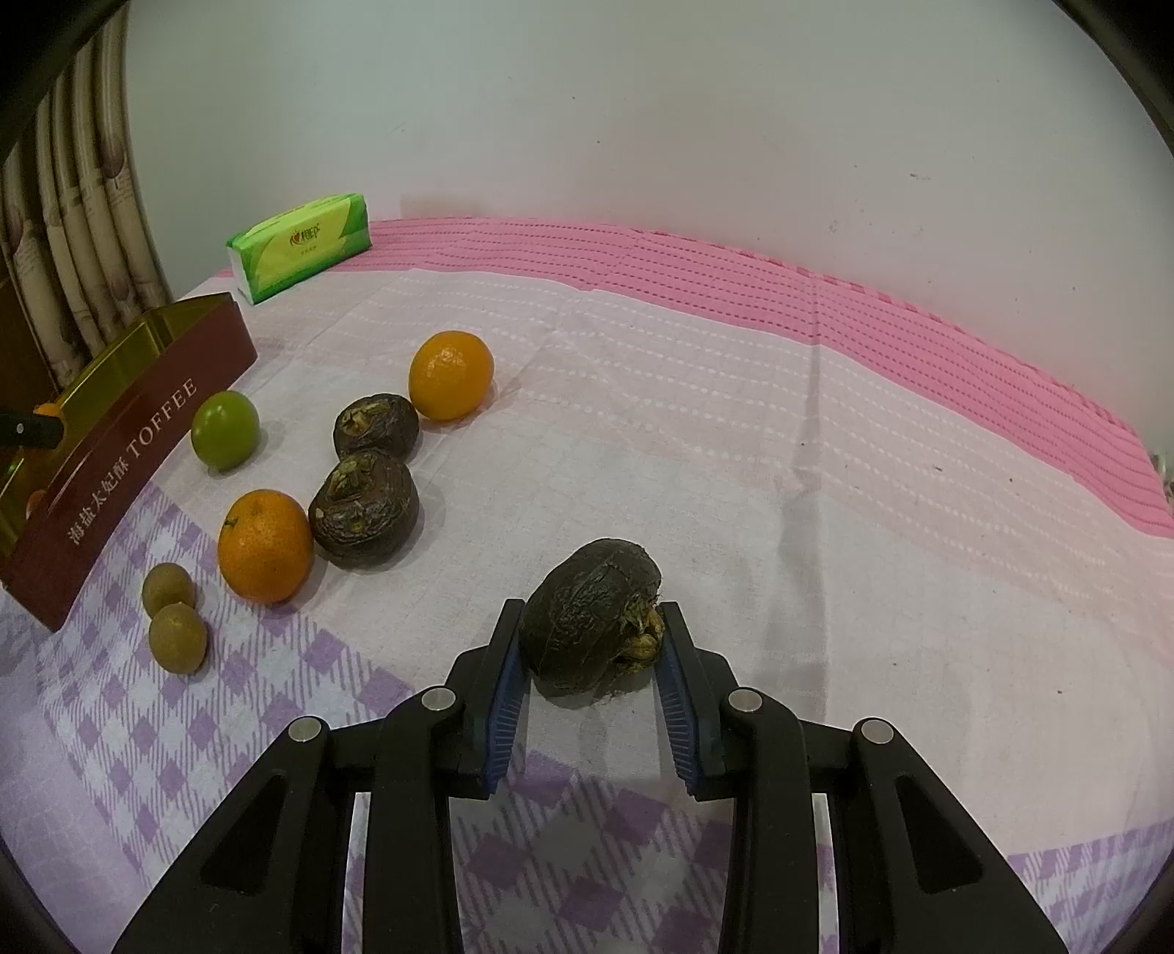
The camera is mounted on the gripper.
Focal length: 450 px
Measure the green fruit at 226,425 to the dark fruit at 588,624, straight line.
Estimated: 18.2 centimetres.
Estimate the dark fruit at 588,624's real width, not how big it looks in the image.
My estimate is 3.4 centimetres.
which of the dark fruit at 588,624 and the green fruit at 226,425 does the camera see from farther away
The green fruit.
